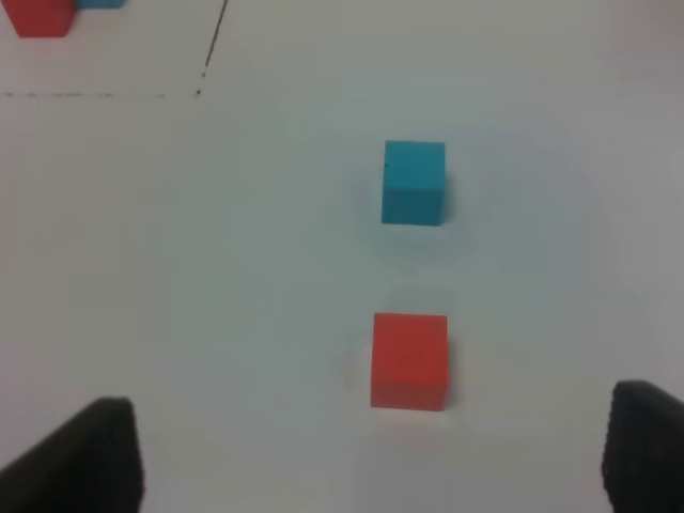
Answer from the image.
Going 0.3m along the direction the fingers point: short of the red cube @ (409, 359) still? No
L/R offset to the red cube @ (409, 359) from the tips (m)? 0.04m right to line up with the red cube @ (409, 359).
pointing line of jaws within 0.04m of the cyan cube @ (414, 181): No
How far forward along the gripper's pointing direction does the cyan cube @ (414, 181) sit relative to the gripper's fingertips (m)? About 0.30m, forward only.
